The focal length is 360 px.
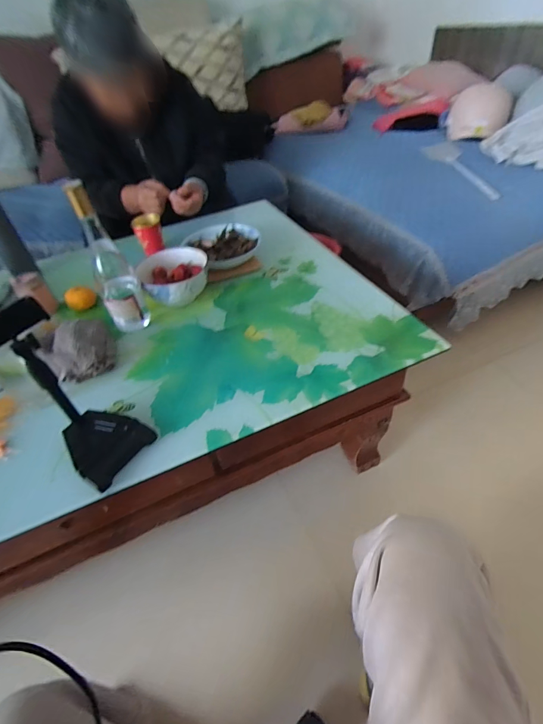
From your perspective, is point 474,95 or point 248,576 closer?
point 248,576

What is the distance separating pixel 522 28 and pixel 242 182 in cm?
135.2

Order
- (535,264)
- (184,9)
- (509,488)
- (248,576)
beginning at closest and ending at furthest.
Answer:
(248,576)
(509,488)
(535,264)
(184,9)

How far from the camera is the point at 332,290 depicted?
2.503 feet

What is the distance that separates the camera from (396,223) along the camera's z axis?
1.11m

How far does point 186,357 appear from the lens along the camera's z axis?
663mm

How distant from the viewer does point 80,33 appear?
2.709 ft

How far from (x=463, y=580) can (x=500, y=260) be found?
1.01 m

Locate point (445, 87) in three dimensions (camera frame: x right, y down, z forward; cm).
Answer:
(82.9, -130.5, 172.6)

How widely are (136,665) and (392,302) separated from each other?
0.90 meters

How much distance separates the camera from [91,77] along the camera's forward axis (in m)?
0.92

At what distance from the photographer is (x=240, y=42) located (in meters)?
1.73

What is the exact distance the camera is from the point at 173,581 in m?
0.77

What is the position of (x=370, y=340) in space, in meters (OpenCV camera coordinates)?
(0.177, -0.038, 0.648)

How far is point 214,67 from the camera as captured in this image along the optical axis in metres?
1.70

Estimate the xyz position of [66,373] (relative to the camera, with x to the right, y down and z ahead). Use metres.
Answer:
(-0.361, 0.019, 0.641)

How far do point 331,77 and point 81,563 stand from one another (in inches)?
99.73

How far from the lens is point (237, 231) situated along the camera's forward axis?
919mm

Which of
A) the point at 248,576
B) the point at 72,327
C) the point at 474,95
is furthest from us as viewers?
the point at 474,95

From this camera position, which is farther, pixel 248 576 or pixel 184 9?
pixel 184 9

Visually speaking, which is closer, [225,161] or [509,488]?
[509,488]

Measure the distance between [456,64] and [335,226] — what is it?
1225mm

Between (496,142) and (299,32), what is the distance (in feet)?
4.18
